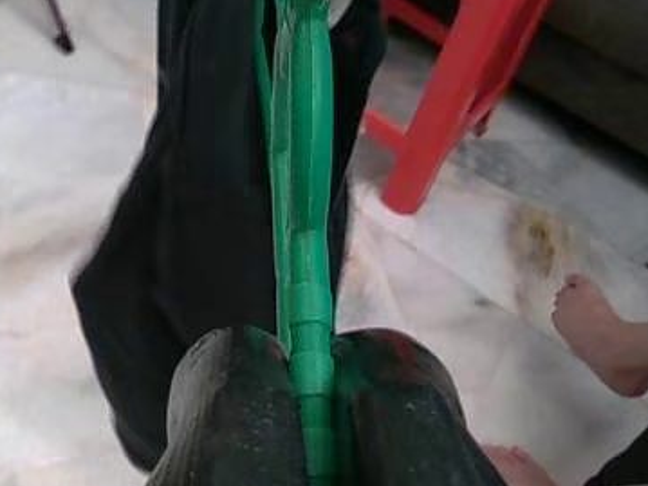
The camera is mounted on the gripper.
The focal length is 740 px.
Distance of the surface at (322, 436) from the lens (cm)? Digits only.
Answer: 7.6
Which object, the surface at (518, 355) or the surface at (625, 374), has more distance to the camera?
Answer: surface at (518, 355)
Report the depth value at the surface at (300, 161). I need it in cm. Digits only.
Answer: 10.0
